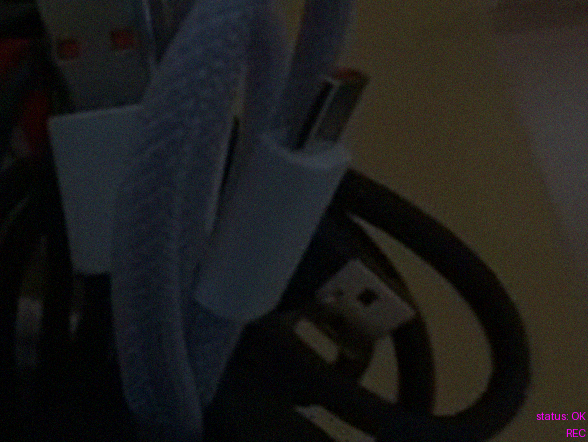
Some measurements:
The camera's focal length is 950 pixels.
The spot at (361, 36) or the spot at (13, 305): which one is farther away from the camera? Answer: the spot at (361, 36)
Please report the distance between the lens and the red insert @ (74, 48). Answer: 9.9 centimetres
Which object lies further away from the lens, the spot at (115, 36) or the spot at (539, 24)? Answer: the spot at (539, 24)
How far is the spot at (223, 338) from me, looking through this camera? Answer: 9.6 centimetres
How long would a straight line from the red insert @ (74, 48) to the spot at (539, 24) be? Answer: 20.9 centimetres
